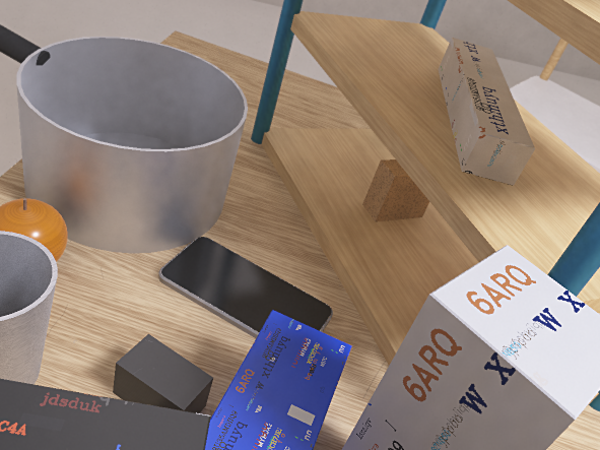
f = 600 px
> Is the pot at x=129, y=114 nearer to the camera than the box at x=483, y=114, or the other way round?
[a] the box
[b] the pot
[a] the box
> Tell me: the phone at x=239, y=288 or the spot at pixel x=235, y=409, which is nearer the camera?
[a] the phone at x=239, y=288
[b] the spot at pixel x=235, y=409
[b] the spot at pixel x=235, y=409
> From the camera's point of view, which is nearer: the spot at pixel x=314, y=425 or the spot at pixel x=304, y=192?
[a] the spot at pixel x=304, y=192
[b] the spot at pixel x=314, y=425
[b] the spot at pixel x=314, y=425
